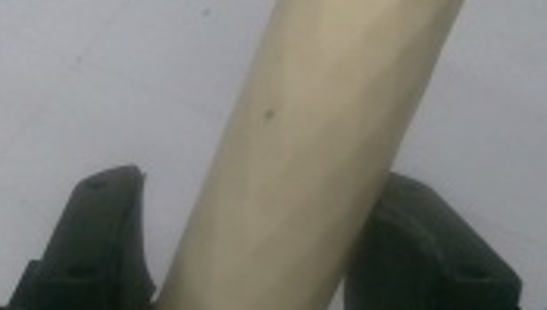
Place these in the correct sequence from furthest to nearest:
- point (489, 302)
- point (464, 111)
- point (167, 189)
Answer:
point (464, 111), point (167, 189), point (489, 302)

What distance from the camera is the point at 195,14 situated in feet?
0.733

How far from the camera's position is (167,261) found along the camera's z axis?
0.174 meters

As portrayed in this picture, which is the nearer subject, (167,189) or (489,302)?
(489,302)

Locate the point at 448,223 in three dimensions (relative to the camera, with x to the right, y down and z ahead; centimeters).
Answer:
(2.2, 0.9, 9.0)

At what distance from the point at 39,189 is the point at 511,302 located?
139 mm

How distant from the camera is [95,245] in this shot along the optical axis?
3.13 inches

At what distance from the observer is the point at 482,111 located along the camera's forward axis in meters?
0.208

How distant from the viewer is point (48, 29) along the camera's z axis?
21.5 cm

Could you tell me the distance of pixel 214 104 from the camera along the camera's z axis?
0.203 meters

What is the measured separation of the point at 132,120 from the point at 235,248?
12.0 centimetres

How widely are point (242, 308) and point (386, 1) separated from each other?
0.041 m

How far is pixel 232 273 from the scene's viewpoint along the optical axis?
0.085 m

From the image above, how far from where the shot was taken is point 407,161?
0.196 meters

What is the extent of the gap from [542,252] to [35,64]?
154 mm

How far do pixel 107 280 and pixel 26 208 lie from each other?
115mm

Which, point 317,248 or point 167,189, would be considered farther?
point 167,189

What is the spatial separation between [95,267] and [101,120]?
0.128 m

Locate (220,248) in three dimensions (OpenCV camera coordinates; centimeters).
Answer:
(-0.7, 1.2, 8.6)

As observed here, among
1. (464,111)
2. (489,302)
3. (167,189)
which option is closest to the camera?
(489,302)

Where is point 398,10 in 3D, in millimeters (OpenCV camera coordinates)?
(15, -17, 85)

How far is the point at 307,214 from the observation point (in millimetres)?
85
